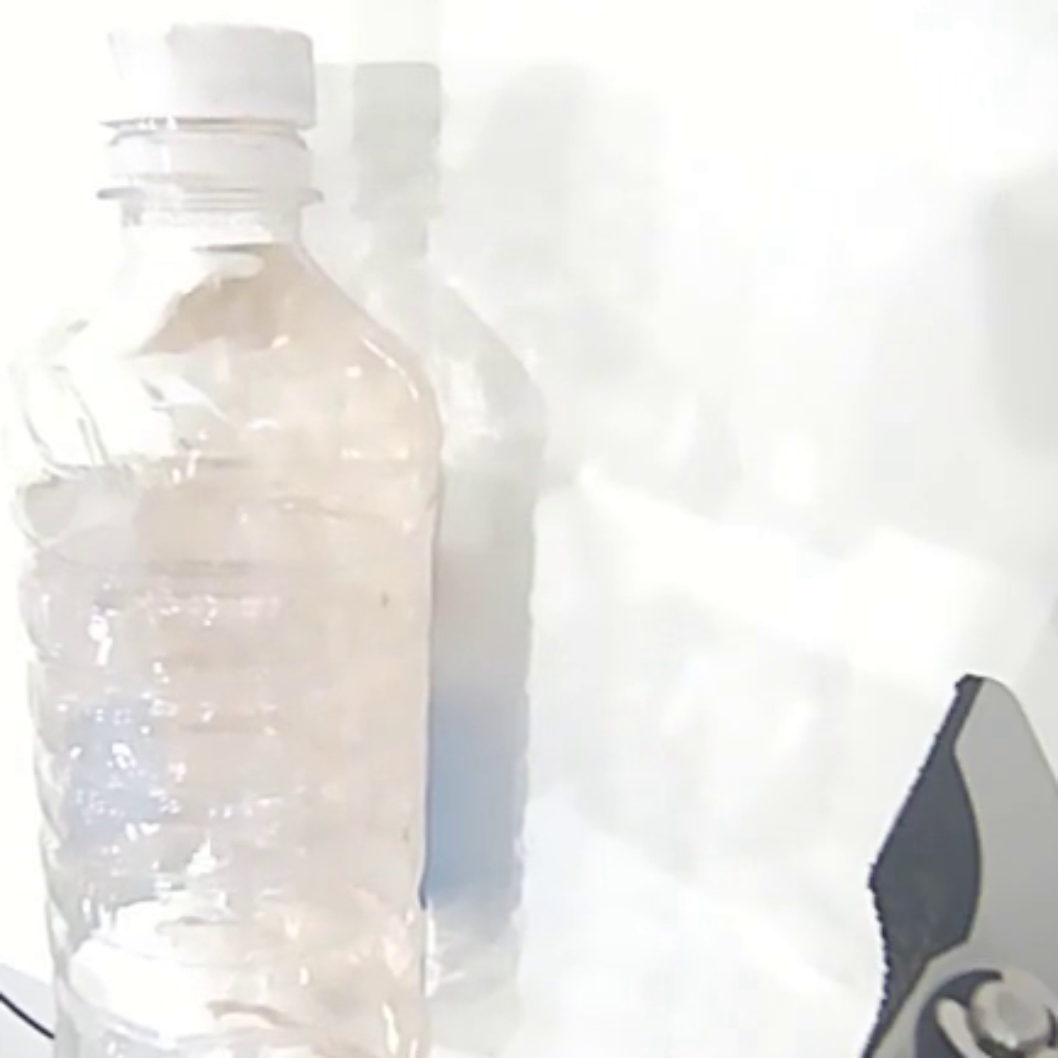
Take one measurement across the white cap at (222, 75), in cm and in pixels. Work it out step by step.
Real span: about 2.6 cm
Edges: (115, 72), (312, 79)
Span in pixels = sqrt((312 - 115)^2 + (79 - 72)^2) = 197 px
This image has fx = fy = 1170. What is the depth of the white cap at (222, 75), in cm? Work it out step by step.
Distance from the camera = focal length * real span / span in pixels = 1170 * 2.6 / 197 = 15.4 cm
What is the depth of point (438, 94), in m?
0.175
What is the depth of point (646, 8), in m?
0.157
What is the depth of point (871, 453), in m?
0.161
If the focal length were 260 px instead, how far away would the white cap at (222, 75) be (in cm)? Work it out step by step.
Distance from the camera = focal length * real span / span in pixels = 260 * 2.6 / 197 = 3.4 cm
